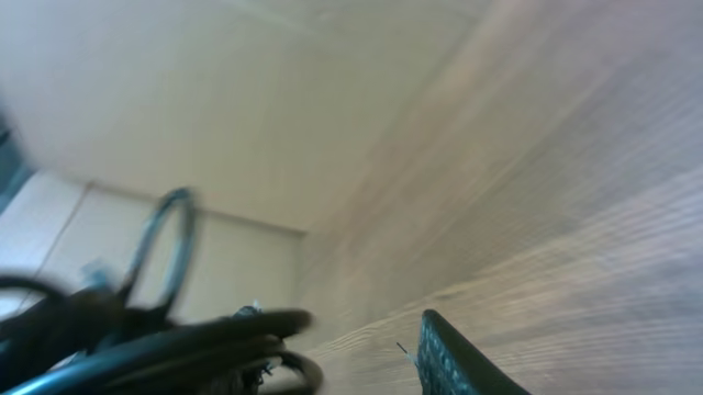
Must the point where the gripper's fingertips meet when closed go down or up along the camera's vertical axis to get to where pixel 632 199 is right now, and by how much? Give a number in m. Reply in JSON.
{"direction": "up", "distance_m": 0.032}

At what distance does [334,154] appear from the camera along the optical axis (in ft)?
2.689

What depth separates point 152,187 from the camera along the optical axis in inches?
37.53

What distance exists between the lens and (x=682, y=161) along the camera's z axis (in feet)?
0.856

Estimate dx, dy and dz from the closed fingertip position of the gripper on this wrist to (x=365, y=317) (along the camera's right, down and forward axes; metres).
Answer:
(0.031, 0.189, 0.557)

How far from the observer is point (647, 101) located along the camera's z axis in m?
0.294

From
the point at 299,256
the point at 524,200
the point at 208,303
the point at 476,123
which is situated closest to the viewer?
the point at 524,200

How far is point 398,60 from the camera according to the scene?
616mm

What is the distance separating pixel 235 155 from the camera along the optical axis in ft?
2.736

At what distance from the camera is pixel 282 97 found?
688mm

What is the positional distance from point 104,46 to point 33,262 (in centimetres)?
62.5

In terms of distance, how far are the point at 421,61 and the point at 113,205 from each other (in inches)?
36.43

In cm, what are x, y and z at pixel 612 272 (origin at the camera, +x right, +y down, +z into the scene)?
(21.4, 6.3, 28.7)

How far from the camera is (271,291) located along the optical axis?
3.472 ft

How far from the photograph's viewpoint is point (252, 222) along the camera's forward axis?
3.564ft

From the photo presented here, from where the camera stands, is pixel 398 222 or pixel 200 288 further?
pixel 200 288

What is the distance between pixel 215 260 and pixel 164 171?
0.297m

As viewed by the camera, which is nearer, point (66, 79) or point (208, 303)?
point (66, 79)

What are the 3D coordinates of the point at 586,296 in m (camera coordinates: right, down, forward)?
(0.202, 0.087, 0.301)

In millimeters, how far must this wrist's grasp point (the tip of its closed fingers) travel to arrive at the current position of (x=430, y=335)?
23

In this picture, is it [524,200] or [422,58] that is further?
[422,58]

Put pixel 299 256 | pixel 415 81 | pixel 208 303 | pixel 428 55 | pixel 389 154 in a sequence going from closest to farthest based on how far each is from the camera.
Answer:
1. pixel 428 55
2. pixel 415 81
3. pixel 389 154
4. pixel 208 303
5. pixel 299 256

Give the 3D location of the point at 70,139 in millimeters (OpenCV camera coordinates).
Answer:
(-646, -129, 823)

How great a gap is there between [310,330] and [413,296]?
0.457 meters

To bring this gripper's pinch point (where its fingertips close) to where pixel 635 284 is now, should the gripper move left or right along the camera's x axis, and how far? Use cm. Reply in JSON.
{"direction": "right", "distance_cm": 21.9}

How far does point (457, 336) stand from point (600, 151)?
324 millimetres

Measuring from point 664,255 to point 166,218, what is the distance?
1.084 metres
